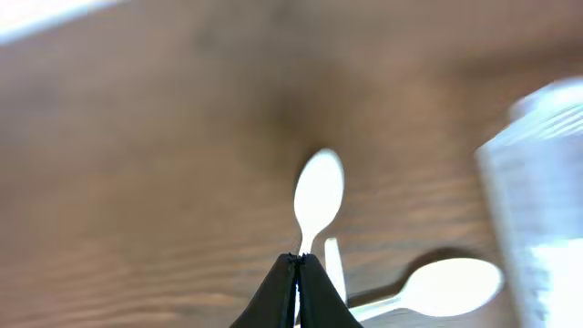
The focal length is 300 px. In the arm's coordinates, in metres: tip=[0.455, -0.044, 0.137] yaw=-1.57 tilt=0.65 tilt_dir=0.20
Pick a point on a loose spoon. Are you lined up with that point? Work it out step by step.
Loose spoon: pixel (445, 287)
Going straight down, the gripper lands at: (318, 239)
Offset right in the picture ≈ 0.096 m
Offset up in the picture ≈ -0.034 m
Picture right, in the arm's axes = (cos(yaw), sin(yaw)) = (cos(-1.57), sin(-1.57)) = (0.001, -1.000)
Picture up, in the arm's axes = (-sin(yaw), cos(yaw)) = (1.000, 0.001)
Move = offset right · picture right + offset up · picture up = 0.096 · (0.001, -1.000) + (-0.034) · (1.000, 0.001) = (-0.034, -0.096) m
Target = tip + move = (0.455, -0.044) + (-0.034, -0.096) = (0.421, -0.140) m
Distance to move = √((-0.034)² + (-0.096)²) = 0.102 m
Lined up (within 0.02 m)? 0.102 ≥ 0.02, so no
